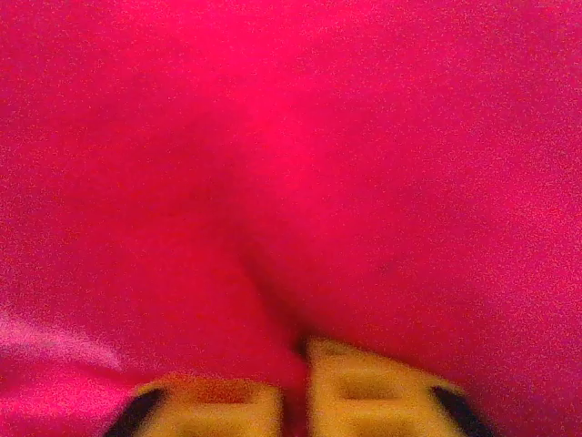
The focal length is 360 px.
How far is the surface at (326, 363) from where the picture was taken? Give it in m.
0.072 meters

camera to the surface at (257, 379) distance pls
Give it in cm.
6.7 centimeters

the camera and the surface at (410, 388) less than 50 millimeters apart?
No

